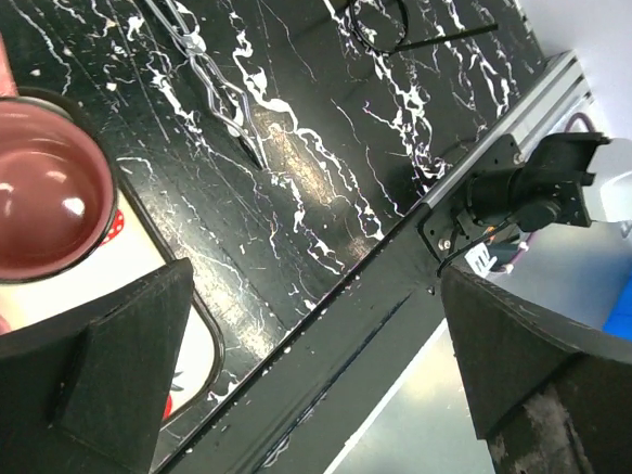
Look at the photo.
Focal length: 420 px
Project the fingertip-to-cup located at (44, 176) vector onto the approach axis: how long is it? Measure in centimeters. Answer in a sentence.
Answer:
The axial distance from the jaws to the cup located at (44, 176) is 12.6 cm.
Left/right offset of the cup located at (44, 176) with respect to the end effector? Measure in centimeters. Answer in a sentence.
Answer:
Seen from the wrist camera, the cup located at (44, 176) is offset from the fingertips by 19.2 cm left.
